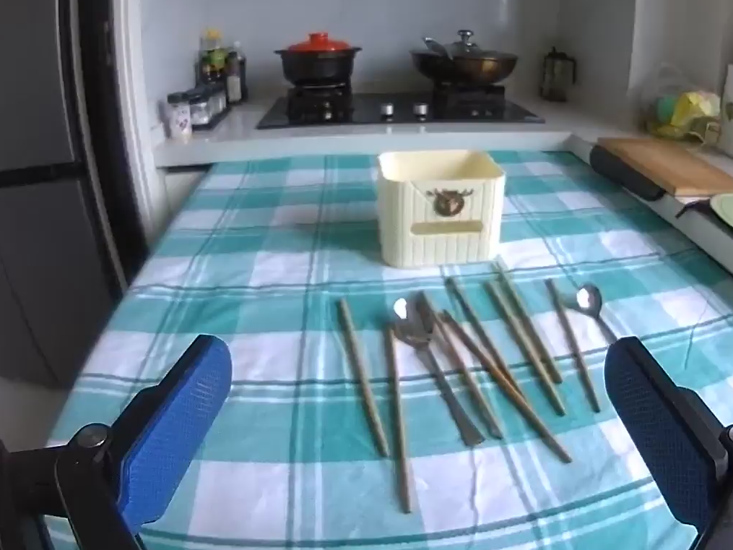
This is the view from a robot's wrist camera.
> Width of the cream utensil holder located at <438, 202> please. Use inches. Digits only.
6.4
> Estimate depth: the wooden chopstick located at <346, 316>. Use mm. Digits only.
497
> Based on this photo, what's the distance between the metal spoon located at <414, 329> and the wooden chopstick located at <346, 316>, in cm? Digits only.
8.4
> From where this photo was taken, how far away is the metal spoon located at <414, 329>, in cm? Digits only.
46.5
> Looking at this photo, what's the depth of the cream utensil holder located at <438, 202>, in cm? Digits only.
56.4
